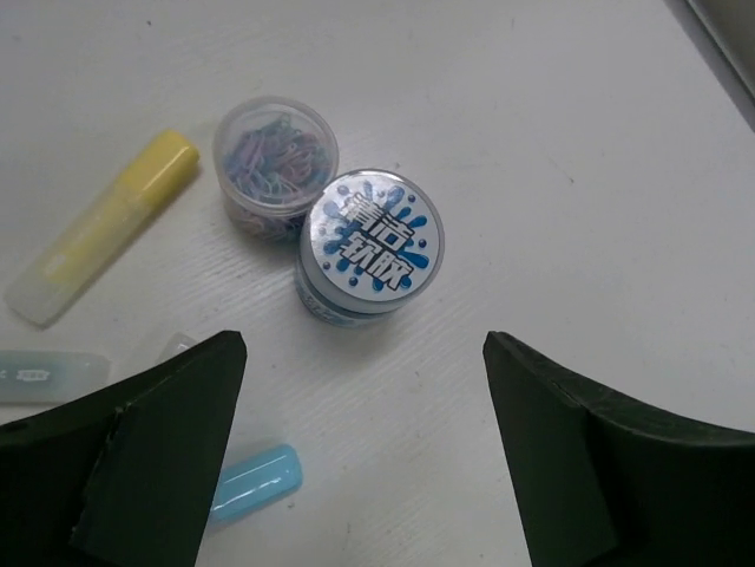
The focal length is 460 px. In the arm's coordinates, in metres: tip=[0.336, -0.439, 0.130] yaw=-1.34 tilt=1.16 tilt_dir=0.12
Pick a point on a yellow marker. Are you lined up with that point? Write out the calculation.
Yellow marker: at (51, 284)
Spot straight below the gripper: (325, 369)
Error right in the image ≈ -0.137 m
Error up in the image ≈ 0.038 m
Image right, in the arm's axes = (cos(yaw), sin(yaw)) = (cos(-1.34), sin(-1.34)) = (0.229, -0.973)
Image up, in the arm's axes = (-sin(yaw), cos(yaw)) = (0.973, 0.229)
Move = error right * image right + error up * image up = -0.137 * (0.229, -0.973) + 0.038 * (0.973, 0.229) = (0.006, 0.142) m
New position = tip + move = (0.336, -0.439) + (0.006, 0.142) = (0.342, -0.297) m
Length of the move = sqrt(0.006^2 + 0.142^2) = 0.142 m
Lined up (within 0.02 m)? 0.142 >= 0.02, so no
